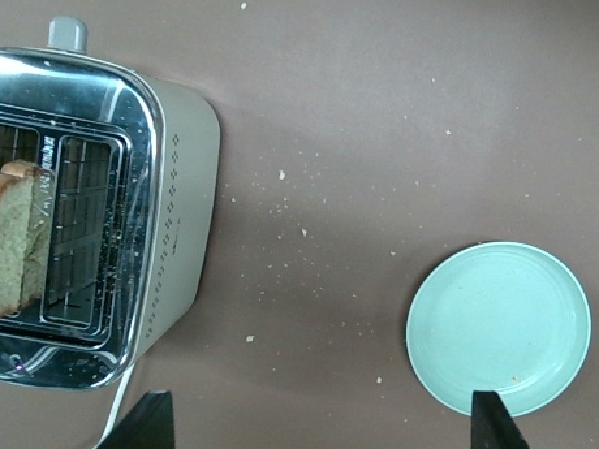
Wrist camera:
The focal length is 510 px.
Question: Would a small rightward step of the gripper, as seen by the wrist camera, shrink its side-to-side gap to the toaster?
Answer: No

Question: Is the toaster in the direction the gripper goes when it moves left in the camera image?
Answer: Yes

